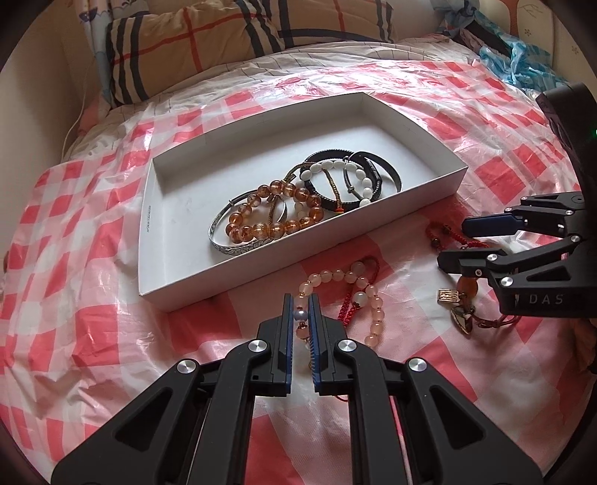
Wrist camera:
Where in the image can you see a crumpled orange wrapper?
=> no crumpled orange wrapper in this image
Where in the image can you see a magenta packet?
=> magenta packet not visible
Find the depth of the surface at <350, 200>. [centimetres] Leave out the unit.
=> 18.1
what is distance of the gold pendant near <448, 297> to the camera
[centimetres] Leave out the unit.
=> 13.0
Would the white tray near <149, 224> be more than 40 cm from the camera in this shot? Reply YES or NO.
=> NO
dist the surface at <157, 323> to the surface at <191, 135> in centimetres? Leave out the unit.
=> 32.6
